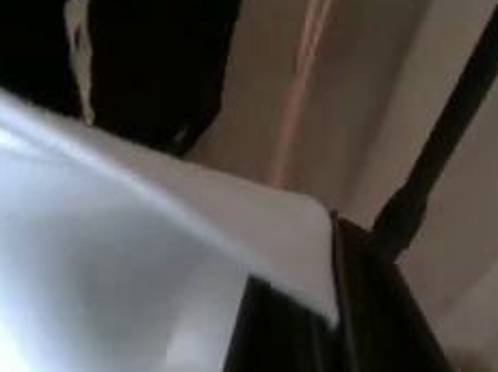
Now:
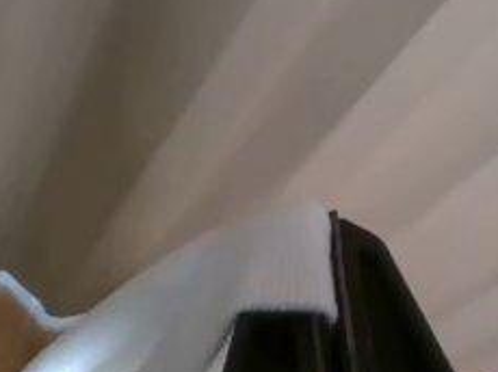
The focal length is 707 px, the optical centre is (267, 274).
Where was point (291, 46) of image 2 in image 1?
out of view
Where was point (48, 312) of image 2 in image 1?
out of view
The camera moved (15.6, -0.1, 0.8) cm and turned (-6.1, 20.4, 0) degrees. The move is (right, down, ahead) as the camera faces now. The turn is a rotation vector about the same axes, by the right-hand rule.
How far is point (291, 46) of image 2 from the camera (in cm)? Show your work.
In image 1: out of view, so can't triangulate
Estimated depth ≈ 74.0 cm
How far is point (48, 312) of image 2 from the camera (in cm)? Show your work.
In image 1: out of view, so can't triangulate
Estimated depth ≈ 136.5 cm
